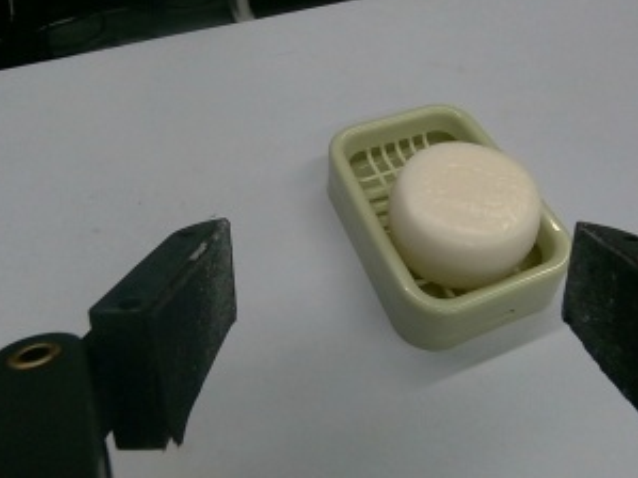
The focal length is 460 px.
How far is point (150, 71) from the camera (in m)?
0.325
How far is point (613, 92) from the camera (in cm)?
31.9
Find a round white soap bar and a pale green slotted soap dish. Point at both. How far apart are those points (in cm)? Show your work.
Round white soap bar: pixel (464, 214), depth ≈ 19.0 cm
Pale green slotted soap dish: pixel (436, 323), depth ≈ 19.0 cm
Offset across the image ≈ 4.6 cm
Depth offset = 19.0 - 19.0 = 0.0 cm
Straight-line distance = √(offset across the image² + depth offset²) = √(4.6² + 0.0²) = 4.6 cm
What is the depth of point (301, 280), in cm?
22.6
